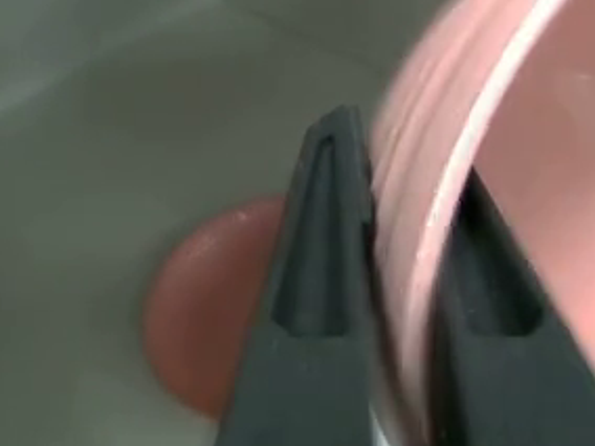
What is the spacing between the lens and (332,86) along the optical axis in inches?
22.26

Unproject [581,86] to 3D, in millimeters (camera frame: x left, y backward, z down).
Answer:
(-65, -150, -31)

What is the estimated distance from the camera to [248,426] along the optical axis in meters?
0.069

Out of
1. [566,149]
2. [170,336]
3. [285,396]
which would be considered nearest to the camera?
[285,396]

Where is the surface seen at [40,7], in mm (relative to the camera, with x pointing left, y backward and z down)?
(209, -556, -177)

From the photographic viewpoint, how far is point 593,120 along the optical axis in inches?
6.07

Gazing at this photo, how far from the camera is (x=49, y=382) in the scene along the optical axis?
0.398m

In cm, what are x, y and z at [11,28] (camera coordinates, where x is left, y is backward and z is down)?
(23.0, -55.0, -15.8)

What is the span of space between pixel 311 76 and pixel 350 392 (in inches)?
20.67

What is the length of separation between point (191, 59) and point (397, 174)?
21.60 inches

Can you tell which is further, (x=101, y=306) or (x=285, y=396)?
(x=101, y=306)

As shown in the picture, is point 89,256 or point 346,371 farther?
point 89,256

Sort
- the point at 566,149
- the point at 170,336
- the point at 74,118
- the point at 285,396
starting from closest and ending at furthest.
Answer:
the point at 285,396, the point at 566,149, the point at 170,336, the point at 74,118

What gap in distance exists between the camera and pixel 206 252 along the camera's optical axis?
423 millimetres

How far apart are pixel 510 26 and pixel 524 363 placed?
40 millimetres

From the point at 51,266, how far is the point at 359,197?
1.336 feet

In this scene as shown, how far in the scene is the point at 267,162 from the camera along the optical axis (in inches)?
20.04

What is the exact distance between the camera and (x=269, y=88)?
0.571m

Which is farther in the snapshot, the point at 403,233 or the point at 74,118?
the point at 74,118

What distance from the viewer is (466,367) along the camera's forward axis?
2.82 inches

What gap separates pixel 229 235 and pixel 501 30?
355 millimetres

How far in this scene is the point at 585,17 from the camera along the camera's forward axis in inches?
5.38

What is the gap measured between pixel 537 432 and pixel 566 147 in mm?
105
